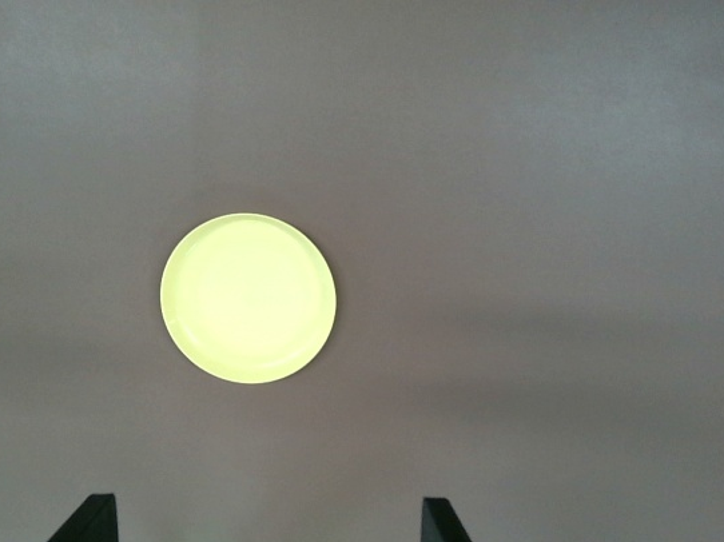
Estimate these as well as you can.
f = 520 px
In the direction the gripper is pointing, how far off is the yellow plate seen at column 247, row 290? 0.401 m
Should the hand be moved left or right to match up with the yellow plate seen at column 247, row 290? left
